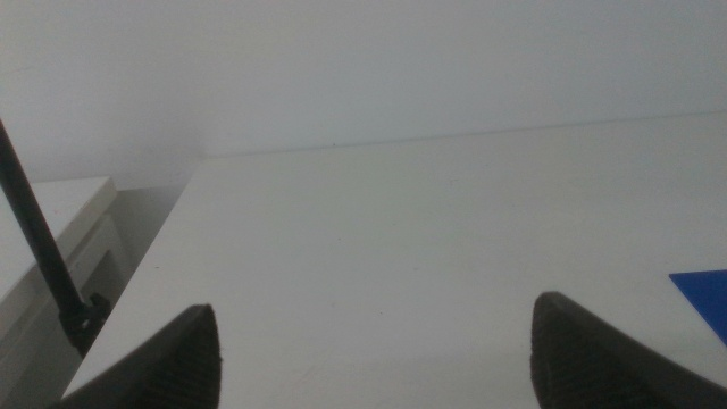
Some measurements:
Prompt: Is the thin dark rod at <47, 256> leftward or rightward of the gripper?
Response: left

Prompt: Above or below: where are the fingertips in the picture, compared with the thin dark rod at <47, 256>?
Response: below

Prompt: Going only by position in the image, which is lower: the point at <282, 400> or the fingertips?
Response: the point at <282, 400>

